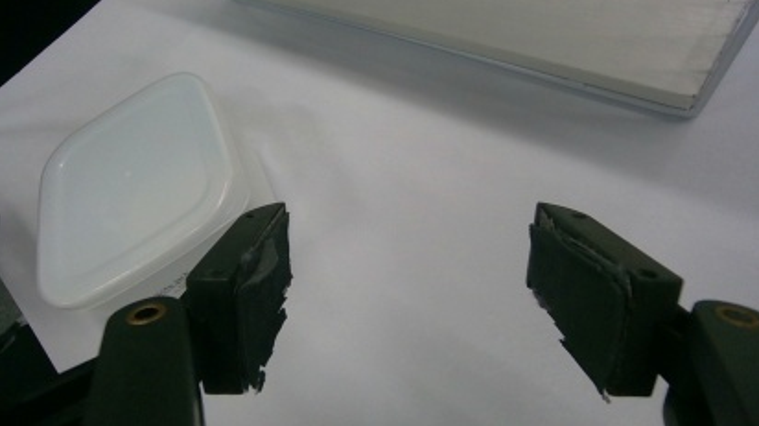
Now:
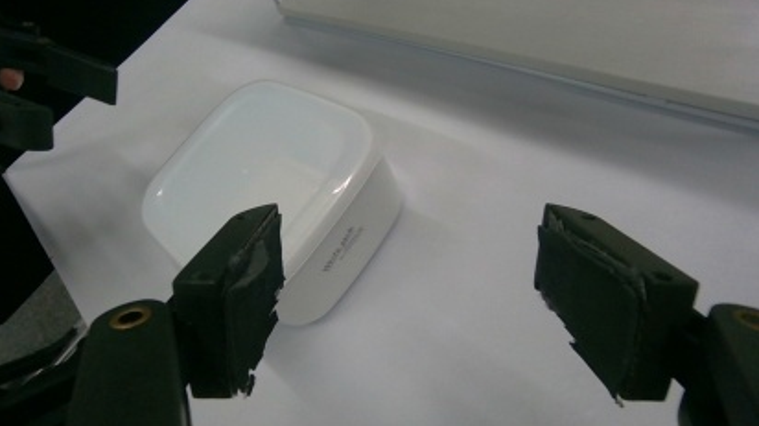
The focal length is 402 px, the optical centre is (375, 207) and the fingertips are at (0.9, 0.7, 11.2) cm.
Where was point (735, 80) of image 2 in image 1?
[642, 66]
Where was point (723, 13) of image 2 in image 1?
[635, 4]
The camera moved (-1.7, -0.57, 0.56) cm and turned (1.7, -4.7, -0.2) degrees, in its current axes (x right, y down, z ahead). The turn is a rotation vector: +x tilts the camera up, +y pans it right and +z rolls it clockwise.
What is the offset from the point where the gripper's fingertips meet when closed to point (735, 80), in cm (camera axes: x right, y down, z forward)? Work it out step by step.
In image 1: (642, 66)
Lens distortion: small
Corrected for the turn = (642, 66) rotated by (-1.7, 4.7, 0.2) degrees = (690, 72)
Disparity in x = 690 − 735 = -45 px
Pixels from centre = 690 − 375 = 315 px
Depth = (focal length × move right − pixels from centre × move ahead) / disparity = (402 × (-1.7) − 315 × 0.56) / (-45) = (-683.4 − 176.4) / (-45) = -859.8 / (-45) = 19.1 cm
Right of the camera ≈ 17.3 cm
Down from the camera ≈ -6.1 cm
Offset = (right, down, depth) − fingertips = (17.3, -6.1, 19.1) − (0.9, 0.7, 11.2) = (16.4, -6.8, 7.9) cm
Would closing now pinch that exact spot? no
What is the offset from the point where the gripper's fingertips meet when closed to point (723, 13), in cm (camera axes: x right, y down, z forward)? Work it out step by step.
In image 1: (635, 4)
Lens distortion: small
Corrected for the turn = (635, 4) rotated by (-1.7, 4.7, 0.2) degrees = (681, 8)
Disparity in x = 681 − 723 = -42 px
Pixels from centre = 681 − 375 = 306 px
Depth = (focal length × move right − pixels from centre × move ahead) / disparity = (402 × (-1.7) − 306 × 0.56) / (-42) = (-683.4 − 171.36) / (-42) = -854.76 / (-42) = 20.4 cm
Right of the camera ≈ 17.8 cm
Down from the camera ≈ -9.9 cm
Offset = (right, down, depth) − fingertips = (17.8, -9.9, 20.4) − (0.9, 0.7, 11.2) = (16.9, -10.6, 9.2) cm
Would closing now pinch that exact spot? no
